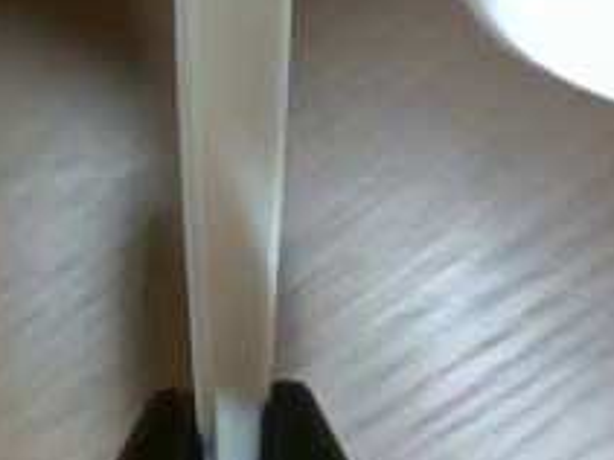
From the viewpoint of this photo, the spot at pixel [59, 16] is 11.8 centimeters away.
The distance from the camera to the spot at pixel [359, 82] comes out to 12.9 centimeters.
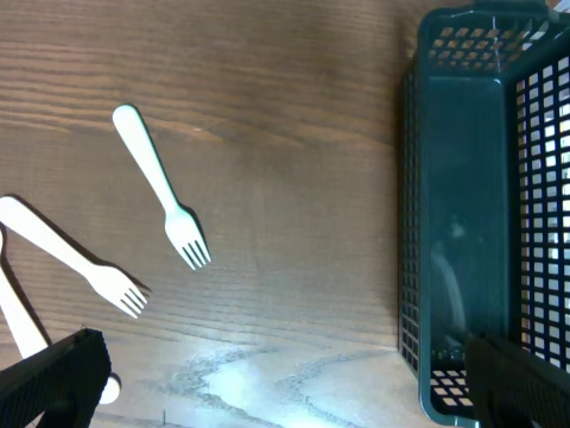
From the viewpoint of this photo, the spot at pixel [423, 402] is 25.9 centimeters away.
The distance from the camera to the spot at pixel [297, 350] comes out to 34.4 centimeters.
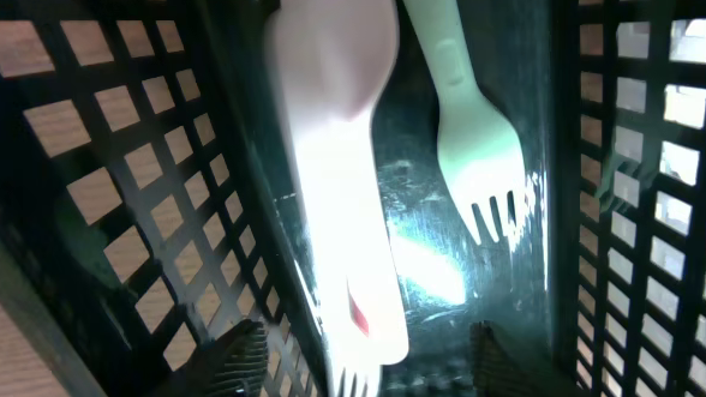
From the viewpoint of this photo, the spot at pixel [486, 49] is 12.1 centimeters away.
The distance from the camera to the spot at pixel [430, 61] comes out to 12.0 centimeters.
